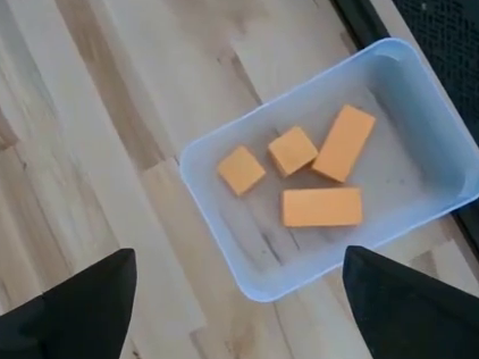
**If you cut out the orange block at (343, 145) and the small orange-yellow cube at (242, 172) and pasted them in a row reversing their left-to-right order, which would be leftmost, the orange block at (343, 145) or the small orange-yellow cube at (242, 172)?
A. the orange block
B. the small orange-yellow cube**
A

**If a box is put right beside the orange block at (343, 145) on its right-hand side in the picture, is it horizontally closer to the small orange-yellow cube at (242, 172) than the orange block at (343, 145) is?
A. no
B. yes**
A

